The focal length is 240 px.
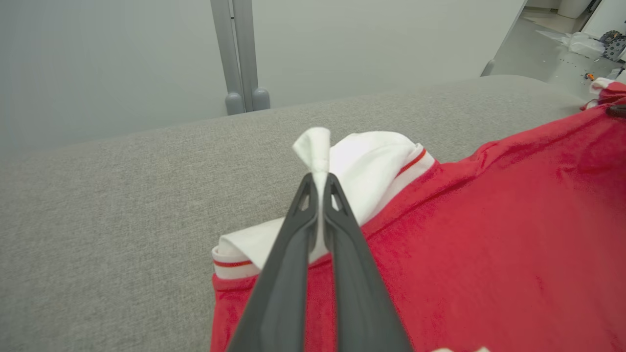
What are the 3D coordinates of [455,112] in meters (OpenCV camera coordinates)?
(0.190, -0.073, 0.317)

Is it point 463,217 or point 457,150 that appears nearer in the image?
point 463,217

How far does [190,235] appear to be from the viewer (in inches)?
6.32

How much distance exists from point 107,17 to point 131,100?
0.15 meters

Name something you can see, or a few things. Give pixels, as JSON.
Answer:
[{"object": "white tuft", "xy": [315, 147]}]

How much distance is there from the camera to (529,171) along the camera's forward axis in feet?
0.73

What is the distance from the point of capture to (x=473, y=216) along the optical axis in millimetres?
181

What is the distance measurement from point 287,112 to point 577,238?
29.3cm

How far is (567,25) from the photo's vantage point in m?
2.79

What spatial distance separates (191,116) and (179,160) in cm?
39.7

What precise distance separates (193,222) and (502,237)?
0.22 metres

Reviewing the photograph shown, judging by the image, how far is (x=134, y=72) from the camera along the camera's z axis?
45.5cm

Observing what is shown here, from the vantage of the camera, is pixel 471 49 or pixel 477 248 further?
pixel 471 49

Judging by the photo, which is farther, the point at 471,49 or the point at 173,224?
the point at 471,49

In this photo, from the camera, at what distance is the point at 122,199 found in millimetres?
179

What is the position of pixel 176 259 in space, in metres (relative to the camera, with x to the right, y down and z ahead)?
(-0.086, 0.059, 0.148)

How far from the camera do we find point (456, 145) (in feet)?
0.83

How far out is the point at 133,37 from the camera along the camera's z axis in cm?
42.1
